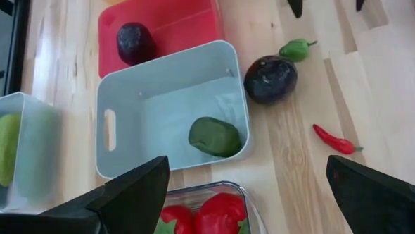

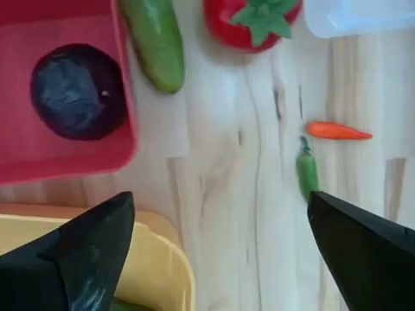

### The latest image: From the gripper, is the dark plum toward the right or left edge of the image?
left

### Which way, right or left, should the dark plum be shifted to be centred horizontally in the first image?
left

